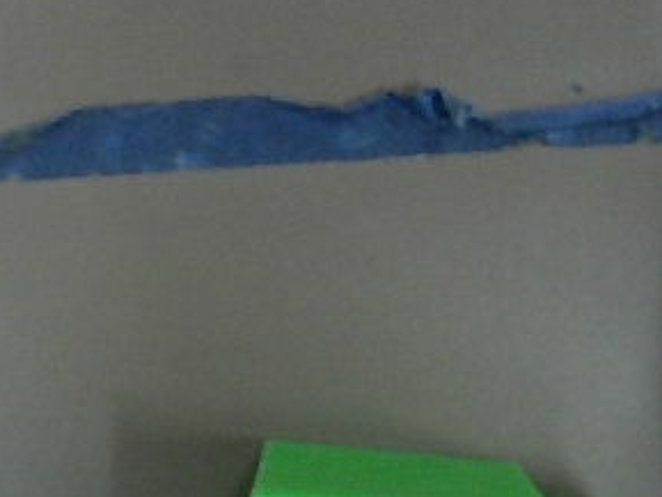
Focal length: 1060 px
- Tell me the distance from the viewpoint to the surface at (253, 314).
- approx. 15.6 cm
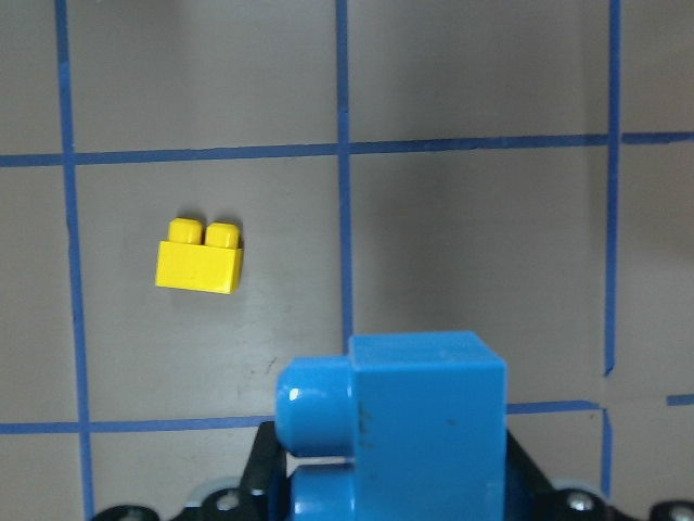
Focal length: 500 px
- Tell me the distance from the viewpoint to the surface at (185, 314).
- approx. 45.5 cm
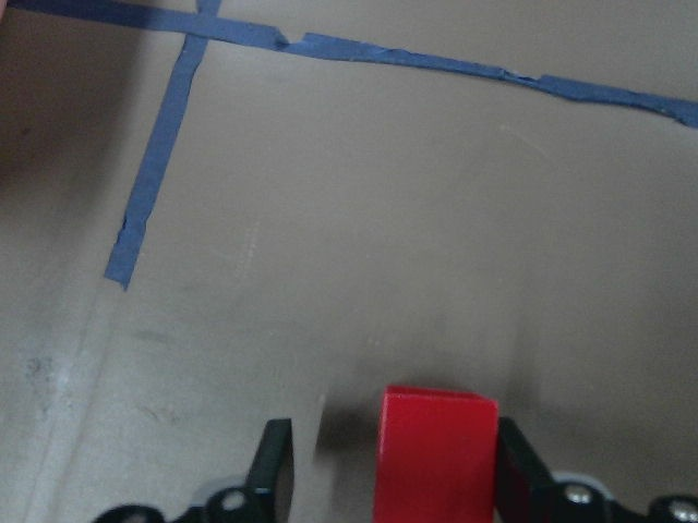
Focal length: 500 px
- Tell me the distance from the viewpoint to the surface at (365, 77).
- approx. 19.0 cm
